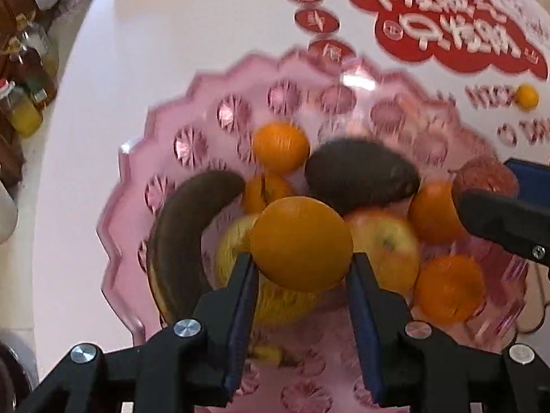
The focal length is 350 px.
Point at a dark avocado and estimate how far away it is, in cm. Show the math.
Position in the image: (350, 173)
Edge pixels: (308, 184), (409, 161)
Size in the image = sqrt((409 - 308)^2 + (184 - 161)^2) = 104 px
Real size ≈ 7.1 cm
Depth = focal length * real size / size in the image = 350 * 7.1 / 104 = 23.9 cm
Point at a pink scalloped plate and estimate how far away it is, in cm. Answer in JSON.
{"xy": [315, 401], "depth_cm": 16.6}
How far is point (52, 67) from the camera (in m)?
1.173
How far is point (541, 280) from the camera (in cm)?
26.0
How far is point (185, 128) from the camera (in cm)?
23.9
